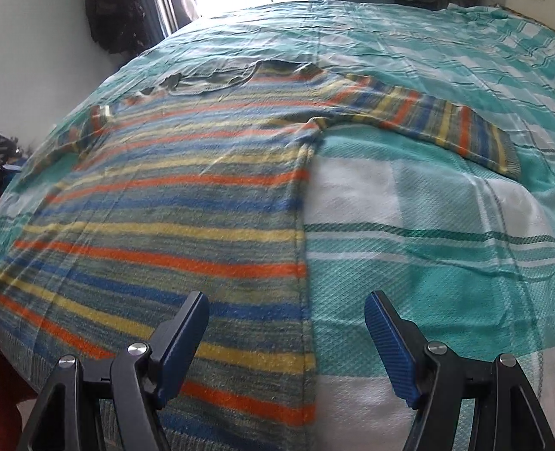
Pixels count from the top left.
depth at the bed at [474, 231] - 16.3 cm
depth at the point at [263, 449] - 10.3 cm
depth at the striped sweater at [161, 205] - 20.9 cm
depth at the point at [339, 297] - 15.1 cm
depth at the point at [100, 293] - 16.5 cm
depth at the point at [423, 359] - 6.6 cm
